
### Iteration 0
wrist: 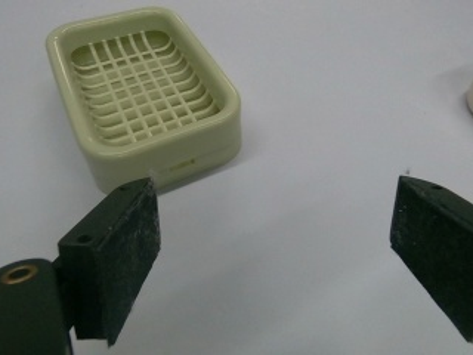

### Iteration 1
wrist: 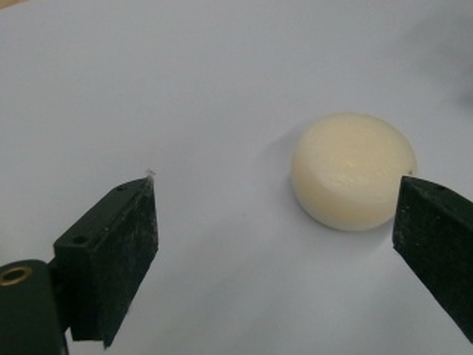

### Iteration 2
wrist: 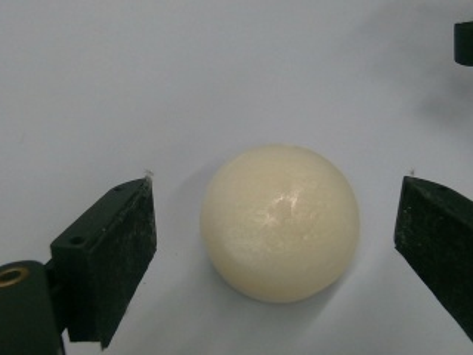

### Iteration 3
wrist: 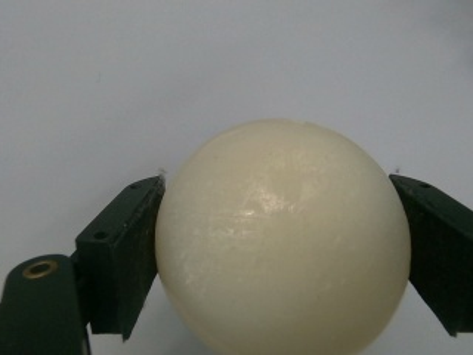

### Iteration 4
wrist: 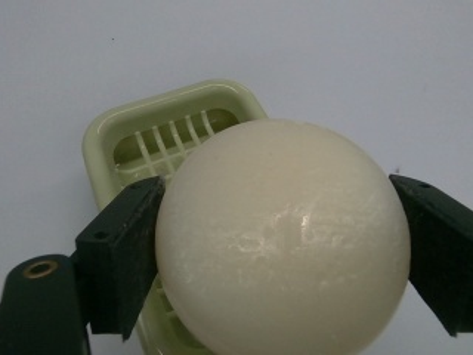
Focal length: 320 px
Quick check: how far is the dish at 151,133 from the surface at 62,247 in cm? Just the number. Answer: 6.8
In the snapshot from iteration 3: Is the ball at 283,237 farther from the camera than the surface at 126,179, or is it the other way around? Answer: surface at 126,179
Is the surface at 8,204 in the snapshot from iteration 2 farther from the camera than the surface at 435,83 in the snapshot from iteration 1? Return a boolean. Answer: false
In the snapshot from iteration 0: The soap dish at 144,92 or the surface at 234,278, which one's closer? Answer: surface at 234,278
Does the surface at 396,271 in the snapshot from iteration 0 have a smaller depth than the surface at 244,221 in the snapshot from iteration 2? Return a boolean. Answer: false
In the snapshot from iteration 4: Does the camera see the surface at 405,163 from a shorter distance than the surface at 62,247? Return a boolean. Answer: false
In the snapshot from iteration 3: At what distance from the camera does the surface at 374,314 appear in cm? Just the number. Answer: 7.1
